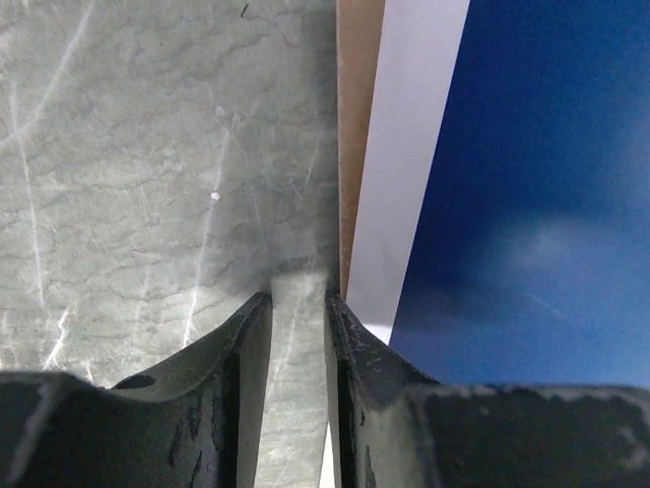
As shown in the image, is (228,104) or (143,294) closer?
(228,104)

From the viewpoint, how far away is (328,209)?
0.130 m

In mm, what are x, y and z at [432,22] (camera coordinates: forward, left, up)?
(100, -24, 50)

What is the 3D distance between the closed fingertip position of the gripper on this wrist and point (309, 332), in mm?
19

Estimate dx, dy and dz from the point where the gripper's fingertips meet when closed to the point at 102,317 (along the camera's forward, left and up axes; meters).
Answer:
(0.006, 0.070, -0.008)

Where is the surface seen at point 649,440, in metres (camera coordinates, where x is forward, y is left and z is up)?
(0.031, -0.023, -0.014)

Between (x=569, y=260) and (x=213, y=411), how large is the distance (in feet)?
0.406

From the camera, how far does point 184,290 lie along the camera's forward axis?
147mm

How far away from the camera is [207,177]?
12.3cm

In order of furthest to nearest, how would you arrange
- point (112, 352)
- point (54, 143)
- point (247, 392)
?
point (112, 352) > point (54, 143) > point (247, 392)

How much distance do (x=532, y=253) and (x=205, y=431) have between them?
11.7 cm

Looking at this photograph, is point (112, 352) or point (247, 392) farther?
point (112, 352)

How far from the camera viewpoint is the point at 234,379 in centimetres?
8.1

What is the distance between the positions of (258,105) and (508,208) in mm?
78

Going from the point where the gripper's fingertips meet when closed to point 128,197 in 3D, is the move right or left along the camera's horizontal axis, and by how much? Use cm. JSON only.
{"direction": "left", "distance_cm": 4.8}

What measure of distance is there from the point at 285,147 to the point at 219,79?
24 millimetres

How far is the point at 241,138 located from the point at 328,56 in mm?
31

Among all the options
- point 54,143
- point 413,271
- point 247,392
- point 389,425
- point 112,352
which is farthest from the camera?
point 112,352

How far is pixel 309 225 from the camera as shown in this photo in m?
0.133

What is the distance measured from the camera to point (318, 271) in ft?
0.471

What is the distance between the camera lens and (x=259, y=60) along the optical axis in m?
0.105

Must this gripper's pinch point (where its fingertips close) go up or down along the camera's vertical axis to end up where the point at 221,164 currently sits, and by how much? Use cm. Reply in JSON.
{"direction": "up", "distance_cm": 4.0}

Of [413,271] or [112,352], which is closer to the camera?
[413,271]

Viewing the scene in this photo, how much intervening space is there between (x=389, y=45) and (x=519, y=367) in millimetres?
132

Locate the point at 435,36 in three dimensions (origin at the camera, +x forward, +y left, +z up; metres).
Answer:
(0.101, -0.025, 0.048)

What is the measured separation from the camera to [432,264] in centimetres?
14.2

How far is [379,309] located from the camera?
153 millimetres
